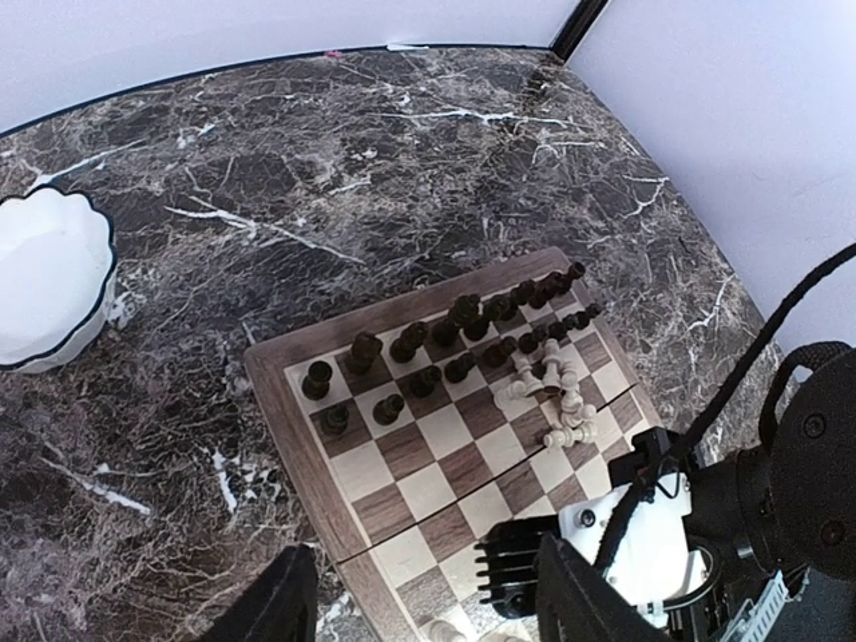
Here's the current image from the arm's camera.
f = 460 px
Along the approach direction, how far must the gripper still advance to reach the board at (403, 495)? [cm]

Estimated 13.9 cm.

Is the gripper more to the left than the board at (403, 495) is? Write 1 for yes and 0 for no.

0

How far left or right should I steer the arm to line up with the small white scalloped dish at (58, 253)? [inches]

Probably 10.7 in left.

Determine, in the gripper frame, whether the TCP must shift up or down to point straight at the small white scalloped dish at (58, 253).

Move the gripper up.

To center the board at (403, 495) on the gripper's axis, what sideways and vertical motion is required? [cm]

Move the gripper 1.1 cm left and 11.7 cm down.

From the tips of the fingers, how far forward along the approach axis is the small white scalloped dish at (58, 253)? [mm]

Around 204 mm to go.

